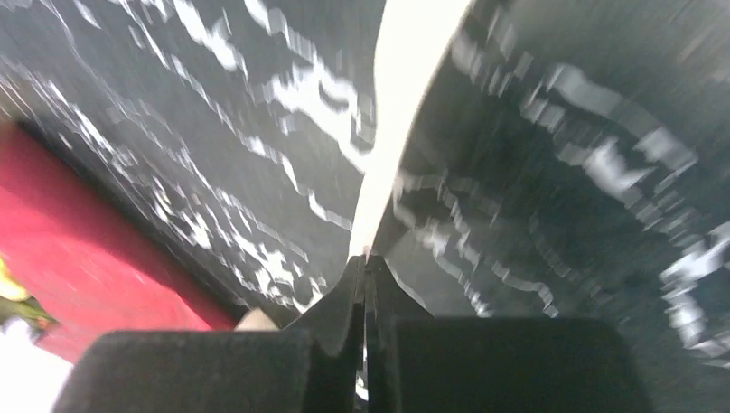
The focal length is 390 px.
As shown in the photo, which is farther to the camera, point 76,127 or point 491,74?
point 76,127

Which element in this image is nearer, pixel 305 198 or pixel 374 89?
pixel 374 89

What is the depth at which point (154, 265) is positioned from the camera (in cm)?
23.5

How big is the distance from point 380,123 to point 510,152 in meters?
0.043

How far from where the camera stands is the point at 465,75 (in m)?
0.113

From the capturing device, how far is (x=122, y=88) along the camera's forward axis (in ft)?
0.612

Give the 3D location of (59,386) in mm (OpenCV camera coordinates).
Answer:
(-523, 308, 667)

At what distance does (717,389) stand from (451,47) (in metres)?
0.148

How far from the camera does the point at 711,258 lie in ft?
0.360

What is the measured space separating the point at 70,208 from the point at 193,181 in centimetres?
8.8

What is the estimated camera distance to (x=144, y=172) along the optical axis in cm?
21.7

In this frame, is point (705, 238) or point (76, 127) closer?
point (705, 238)

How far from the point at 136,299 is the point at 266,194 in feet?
0.406

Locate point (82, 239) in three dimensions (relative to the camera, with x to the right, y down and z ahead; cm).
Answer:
(-15.9, 1.9, 22.2)

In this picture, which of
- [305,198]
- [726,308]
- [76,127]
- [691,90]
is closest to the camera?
[691,90]

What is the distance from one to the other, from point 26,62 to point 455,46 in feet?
0.753

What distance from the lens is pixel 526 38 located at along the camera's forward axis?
4.00 inches

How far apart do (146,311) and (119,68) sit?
14.5 cm

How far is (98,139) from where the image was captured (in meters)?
0.220

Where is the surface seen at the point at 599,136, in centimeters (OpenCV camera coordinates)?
(6.5, -1.9, 10.6)

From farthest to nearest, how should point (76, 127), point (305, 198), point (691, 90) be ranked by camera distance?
point (76, 127) > point (305, 198) > point (691, 90)

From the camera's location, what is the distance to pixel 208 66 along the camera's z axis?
15.5cm

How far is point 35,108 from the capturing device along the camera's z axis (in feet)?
0.761
